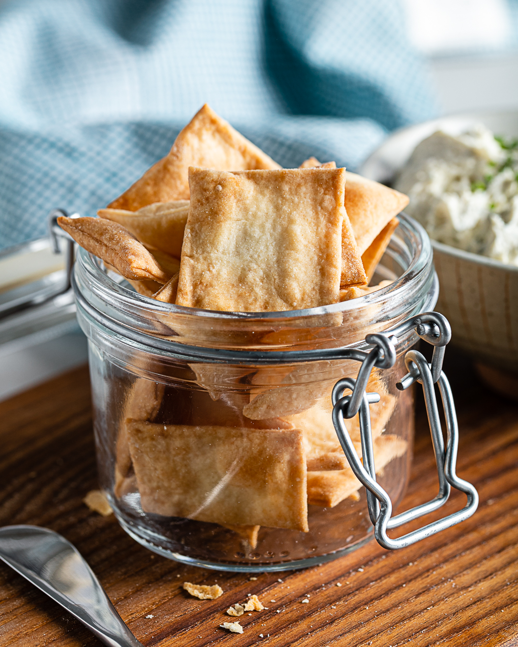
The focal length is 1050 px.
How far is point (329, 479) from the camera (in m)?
0.308
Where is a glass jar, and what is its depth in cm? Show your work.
Location: (246, 417)
Edges: (98, 451), (404, 373)
Size in the image = √((404 − 98)² + (451 − 373)²) = 316 px
Physical size ≈ 9.2 cm
Distance = focal length × physical size / size in the image = 1050 × 9.2 / 316 = 30.6 cm
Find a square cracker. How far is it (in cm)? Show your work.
Location: (221, 474)
Edges: (131, 457), (305, 487)
Size in the image = √((305 − 131)² + (487 − 457)²) = 177 px
Physical size ≈ 5.1 cm
Distance = focal length × physical size / size in the image = 1050 × 5.1 / 177 = 30.3 cm
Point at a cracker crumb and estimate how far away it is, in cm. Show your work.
Location: (203, 591)
Edges: (183, 587), (222, 594)
Size in the image = √((222 − 183)² + (594 − 587)²) = 40 px
Physical size ≈ 1.2 cm
Distance = focal length × physical size / size in the image = 1050 × 1.2 / 40 = 31.5 cm
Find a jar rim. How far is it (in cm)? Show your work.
Location: (140, 306)
Edges: (77, 309), (432, 278)
Size in the image = √((432 − 77)² + (309 − 278)²) = 356 px
Physical size ≈ 10.4 cm
Distance = focal length × physical size / size in the image = 1050 × 10.4 / 356 = 30.7 cm
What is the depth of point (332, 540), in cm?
32.5
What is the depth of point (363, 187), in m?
0.323
